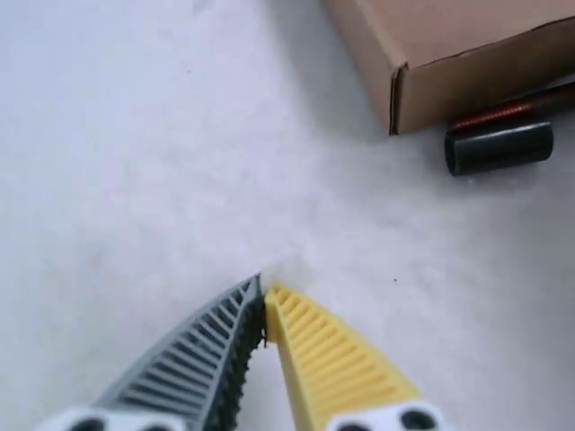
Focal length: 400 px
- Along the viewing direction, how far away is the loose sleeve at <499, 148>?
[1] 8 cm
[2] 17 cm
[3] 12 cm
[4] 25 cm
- [2]
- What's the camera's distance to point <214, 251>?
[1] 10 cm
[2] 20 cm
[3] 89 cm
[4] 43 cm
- [2]
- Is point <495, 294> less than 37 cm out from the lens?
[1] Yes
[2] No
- [1]
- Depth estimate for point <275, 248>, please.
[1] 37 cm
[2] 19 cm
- [2]
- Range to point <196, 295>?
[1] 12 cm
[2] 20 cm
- [2]
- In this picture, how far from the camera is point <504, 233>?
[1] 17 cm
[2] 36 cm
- [1]
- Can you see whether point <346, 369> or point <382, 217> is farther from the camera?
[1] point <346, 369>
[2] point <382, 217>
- [2]
